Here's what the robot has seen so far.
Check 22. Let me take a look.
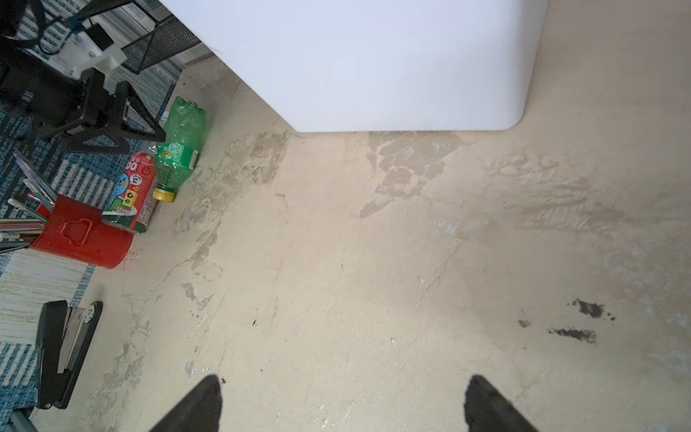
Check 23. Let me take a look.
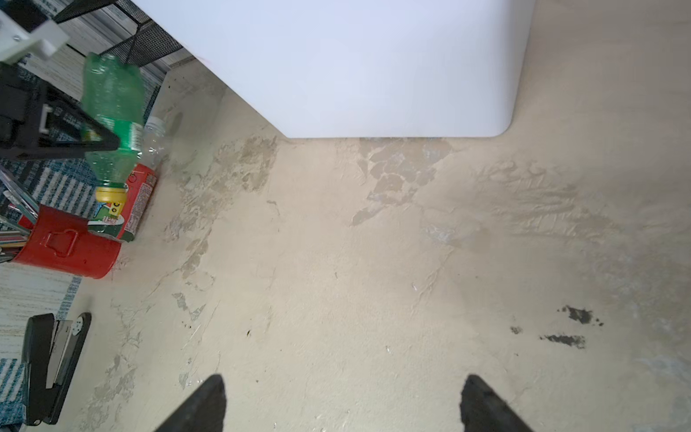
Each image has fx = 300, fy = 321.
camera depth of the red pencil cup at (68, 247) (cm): 46.0
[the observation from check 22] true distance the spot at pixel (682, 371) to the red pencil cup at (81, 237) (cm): 68.5
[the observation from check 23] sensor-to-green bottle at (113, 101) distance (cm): 37.6
